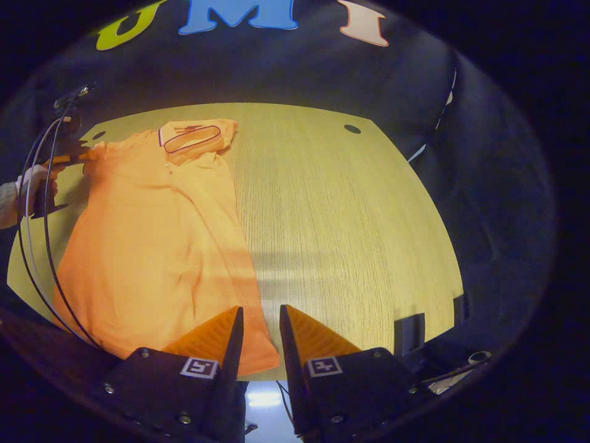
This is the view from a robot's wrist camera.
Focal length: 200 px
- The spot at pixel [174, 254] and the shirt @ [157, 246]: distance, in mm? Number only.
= 32
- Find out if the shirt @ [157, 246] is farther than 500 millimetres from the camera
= No
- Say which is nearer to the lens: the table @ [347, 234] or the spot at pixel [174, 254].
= spot at pixel [174, 254]
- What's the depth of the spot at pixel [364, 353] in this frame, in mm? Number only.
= 71
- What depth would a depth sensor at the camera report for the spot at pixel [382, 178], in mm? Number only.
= 399
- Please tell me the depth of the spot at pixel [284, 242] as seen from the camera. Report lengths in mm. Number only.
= 269
